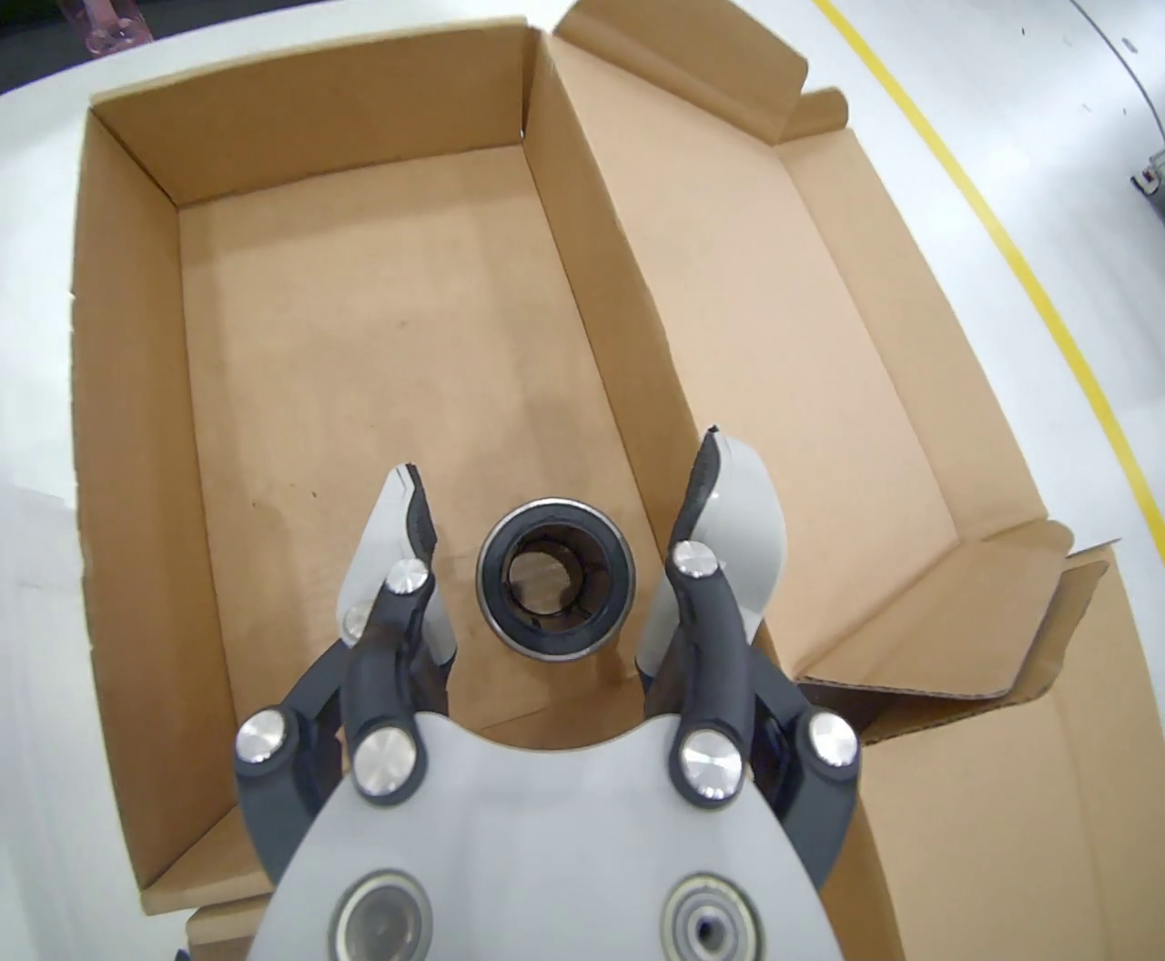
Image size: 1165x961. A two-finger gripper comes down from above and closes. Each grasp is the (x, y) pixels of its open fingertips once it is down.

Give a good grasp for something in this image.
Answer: [[545, 680], [550, 481]]

